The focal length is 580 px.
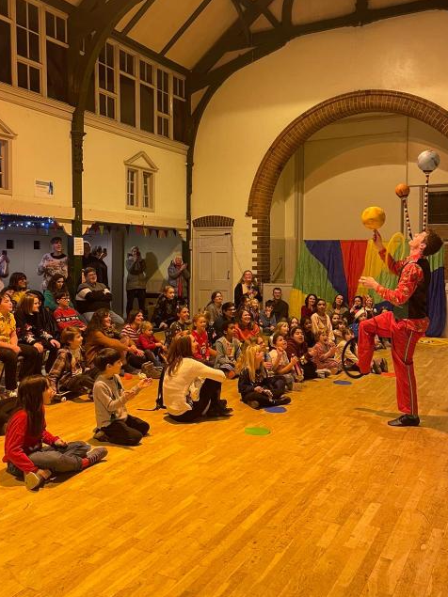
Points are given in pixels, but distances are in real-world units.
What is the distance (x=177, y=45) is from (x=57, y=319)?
7893mm

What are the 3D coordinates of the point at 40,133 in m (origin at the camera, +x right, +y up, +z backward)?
(-3.23, 2.89, -10.10)

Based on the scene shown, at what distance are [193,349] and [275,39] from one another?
986 cm

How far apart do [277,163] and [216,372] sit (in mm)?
8791

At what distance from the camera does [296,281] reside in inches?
532

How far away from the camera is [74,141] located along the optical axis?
10790 mm

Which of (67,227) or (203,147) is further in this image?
(203,147)

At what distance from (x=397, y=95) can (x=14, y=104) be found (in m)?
7.74

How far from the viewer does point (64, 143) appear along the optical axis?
10615 mm

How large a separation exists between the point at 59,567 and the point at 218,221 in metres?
11.4

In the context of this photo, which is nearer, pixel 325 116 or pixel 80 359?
pixel 80 359

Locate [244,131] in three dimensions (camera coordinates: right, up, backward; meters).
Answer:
(0.49, 4.03, -13.82)

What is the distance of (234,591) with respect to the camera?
3100 mm

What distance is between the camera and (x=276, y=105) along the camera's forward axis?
1346 centimetres

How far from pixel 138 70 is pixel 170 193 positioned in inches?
113

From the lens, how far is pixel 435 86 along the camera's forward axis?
11.9m

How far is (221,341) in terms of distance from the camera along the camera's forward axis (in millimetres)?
8090

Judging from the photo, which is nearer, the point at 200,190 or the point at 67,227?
the point at 67,227

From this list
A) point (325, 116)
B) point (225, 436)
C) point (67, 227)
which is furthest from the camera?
point (325, 116)

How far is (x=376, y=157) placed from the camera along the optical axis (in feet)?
48.3

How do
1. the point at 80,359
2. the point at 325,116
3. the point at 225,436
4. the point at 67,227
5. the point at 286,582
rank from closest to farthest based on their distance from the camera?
the point at 286,582 < the point at 225,436 < the point at 80,359 < the point at 67,227 < the point at 325,116

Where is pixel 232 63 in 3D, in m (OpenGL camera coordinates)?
(0.21, 5.66, -13.74)

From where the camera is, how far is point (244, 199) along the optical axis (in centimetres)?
1389
